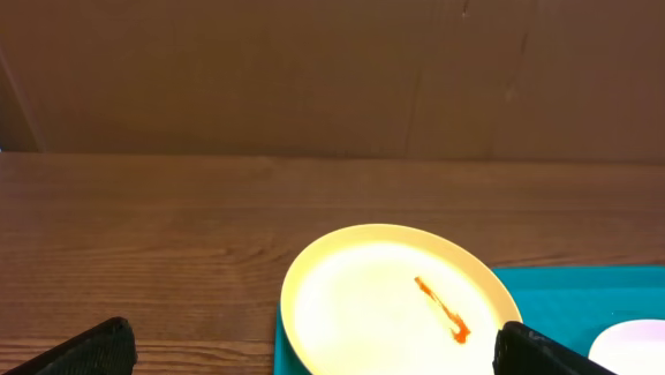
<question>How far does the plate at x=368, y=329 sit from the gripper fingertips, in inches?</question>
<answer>It's 8.6 in.</answer>
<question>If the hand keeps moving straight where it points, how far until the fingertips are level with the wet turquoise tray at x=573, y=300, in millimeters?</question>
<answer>Around 199 mm forward.</answer>
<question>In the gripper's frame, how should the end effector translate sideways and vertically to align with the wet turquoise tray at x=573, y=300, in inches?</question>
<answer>The gripper should go 9.4 in right and 6.2 in down.</answer>
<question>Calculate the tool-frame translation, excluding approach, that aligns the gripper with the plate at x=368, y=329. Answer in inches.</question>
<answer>In the tool frame, pointing the fingers straight at the plate at x=368, y=329 calls for a shift of 1.7 in right and 5.8 in down.</answer>
